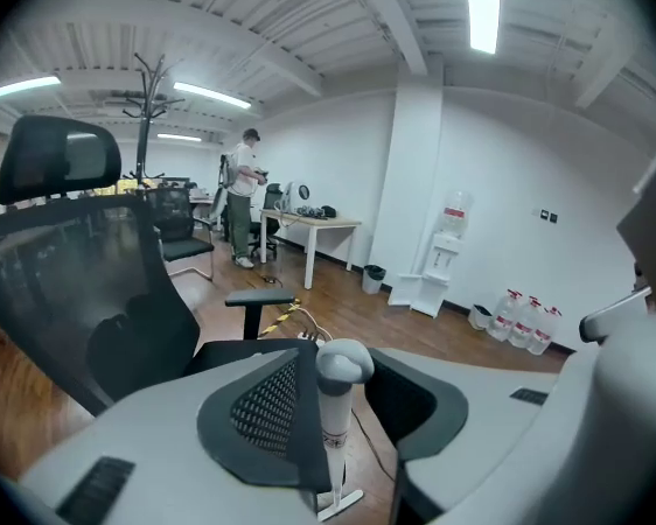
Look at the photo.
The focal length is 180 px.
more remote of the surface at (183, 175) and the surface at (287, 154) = surface at (183, 175)
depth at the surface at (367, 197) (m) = 2.4
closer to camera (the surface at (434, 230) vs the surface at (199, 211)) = surface at (434, 230)
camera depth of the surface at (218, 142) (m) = 4.6
